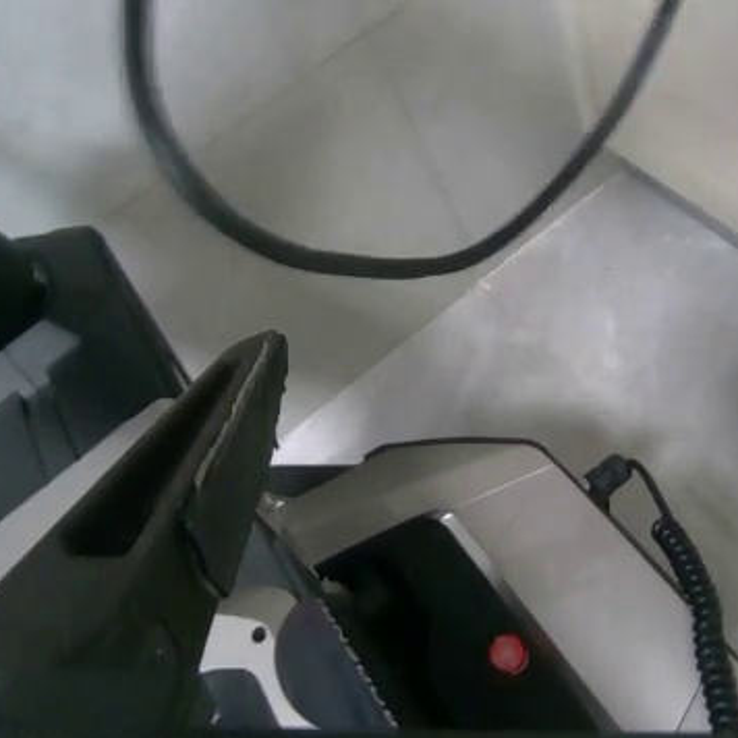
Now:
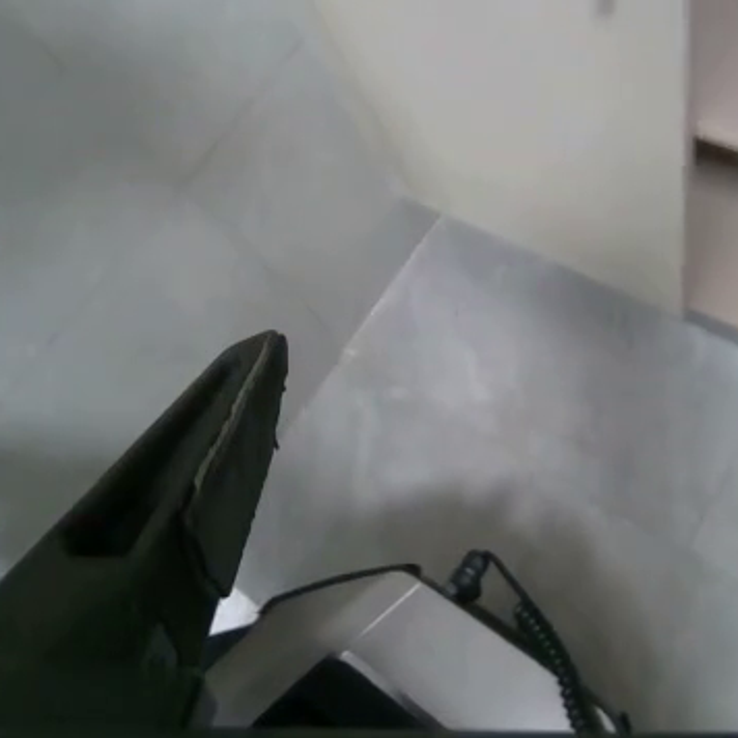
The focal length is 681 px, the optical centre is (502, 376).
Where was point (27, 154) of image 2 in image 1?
out of view
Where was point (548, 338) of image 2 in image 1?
[701, 320]
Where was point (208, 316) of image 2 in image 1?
[364, 172]
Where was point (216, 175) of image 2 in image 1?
[420, 17]
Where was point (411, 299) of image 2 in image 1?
[563, 248]
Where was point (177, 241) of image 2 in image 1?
[360, 74]
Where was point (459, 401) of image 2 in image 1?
[584, 361]
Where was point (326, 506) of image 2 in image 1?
[413, 431]
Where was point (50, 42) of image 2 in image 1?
out of view
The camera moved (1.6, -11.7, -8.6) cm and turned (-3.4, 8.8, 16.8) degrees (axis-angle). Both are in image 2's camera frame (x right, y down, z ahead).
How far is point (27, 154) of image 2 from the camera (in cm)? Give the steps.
Match in image 1: out of view, so can't triangulate
Estimated depth ~ 51.5 cm
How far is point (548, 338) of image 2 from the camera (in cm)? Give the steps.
Match in image 1: (701, 320)
Lens distortion: small
Without the rotation = (701, 320) rotated by (3.4, -8.8, -16.8) degrees = (564, 243)
Disparity in y = 243 - 338 = -95 px
Pixels from centre = 243 - 376 = -133 px
Depth = (focal length * move down - pixels from centre * move ahead) / disparity = (681 * (-11.7) - (-133) * (-8.6)) / (-95) = (-7967.7 - 1143.8) / (-95) = -9111.5 / (-95) = 95.9 cm
